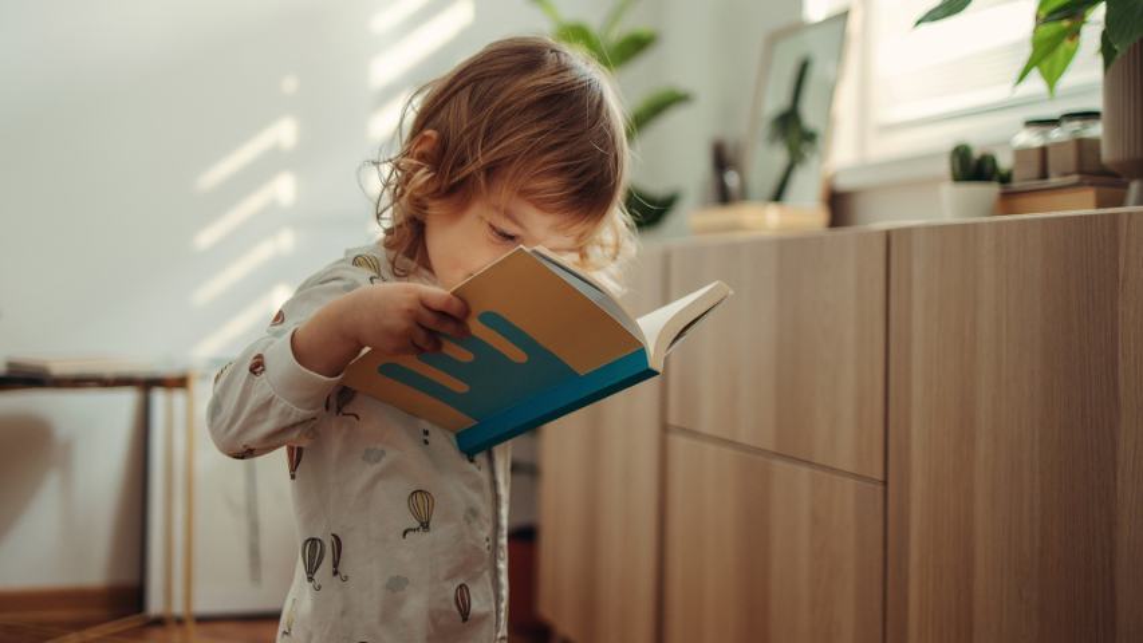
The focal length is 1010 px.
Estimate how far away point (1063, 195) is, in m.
1.395
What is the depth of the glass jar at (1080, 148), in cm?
142.2
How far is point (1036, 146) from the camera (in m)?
1.498
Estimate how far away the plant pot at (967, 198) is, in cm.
152.6
